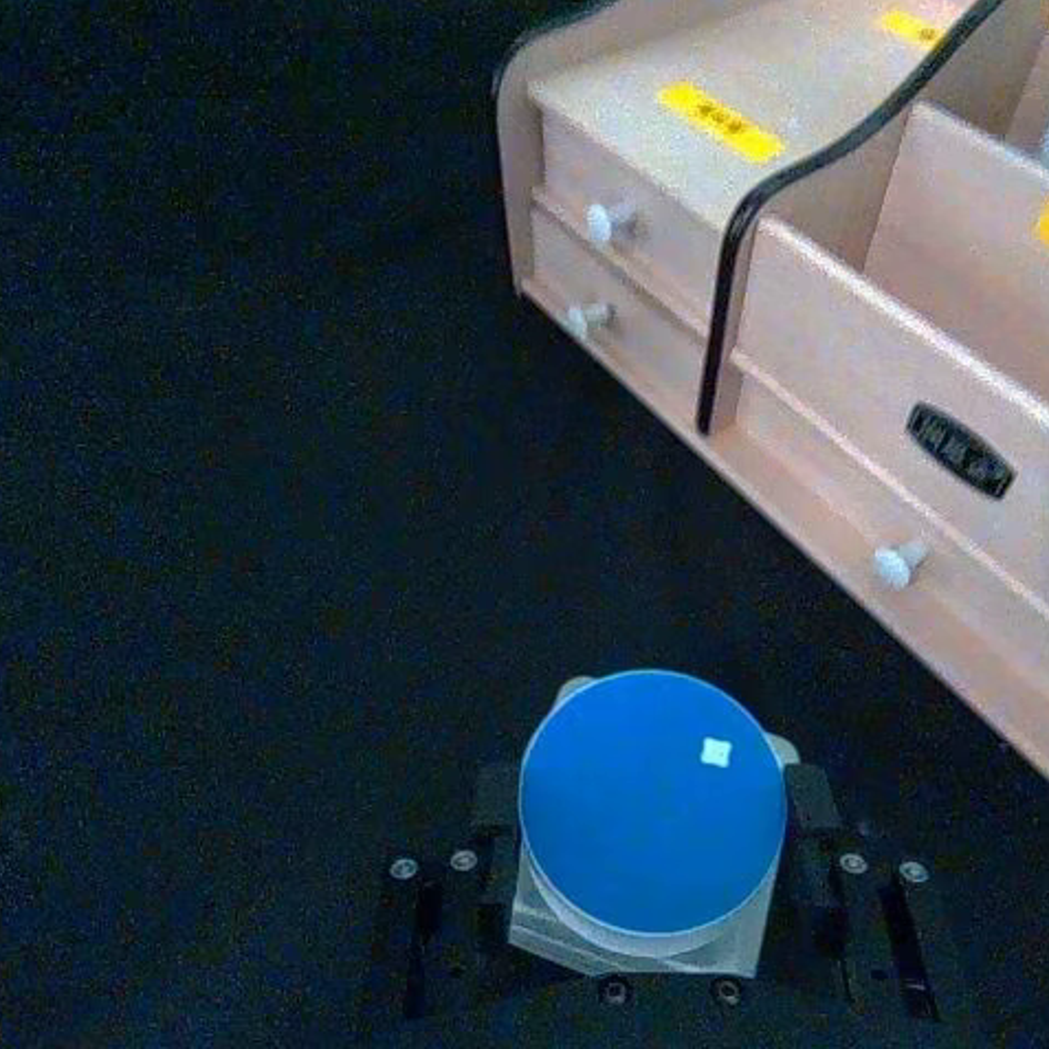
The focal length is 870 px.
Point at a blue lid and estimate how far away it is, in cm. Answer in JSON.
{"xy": [649, 775], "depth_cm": 15.8}
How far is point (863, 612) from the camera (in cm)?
26.3
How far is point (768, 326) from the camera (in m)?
0.249
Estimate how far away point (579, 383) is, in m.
0.320
